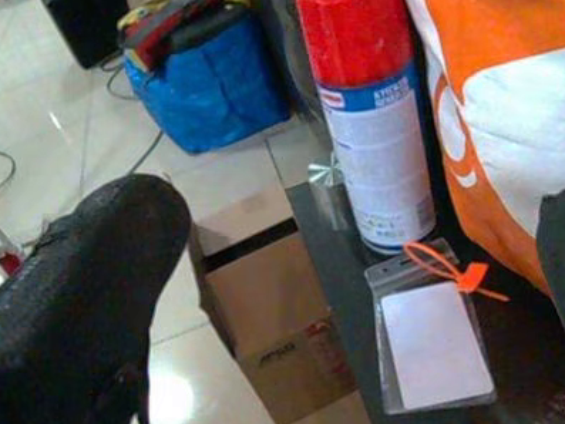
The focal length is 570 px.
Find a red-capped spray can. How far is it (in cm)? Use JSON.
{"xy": [352, 7], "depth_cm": 29.6}
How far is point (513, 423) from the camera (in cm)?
32.1
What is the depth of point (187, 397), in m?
0.974
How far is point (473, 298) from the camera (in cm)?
37.7
